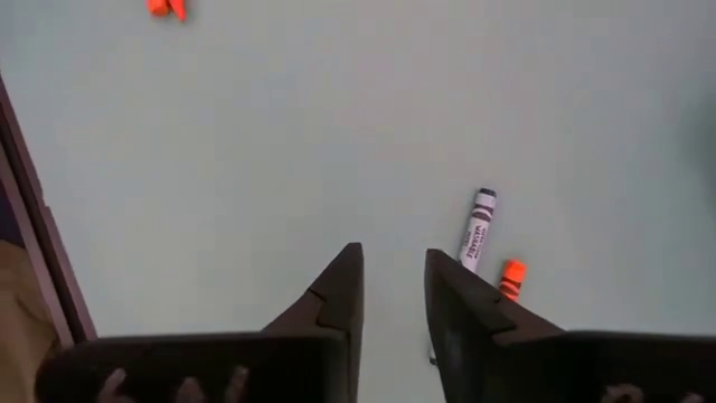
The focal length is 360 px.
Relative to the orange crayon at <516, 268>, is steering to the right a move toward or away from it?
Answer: toward
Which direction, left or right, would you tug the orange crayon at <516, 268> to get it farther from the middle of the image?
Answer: right
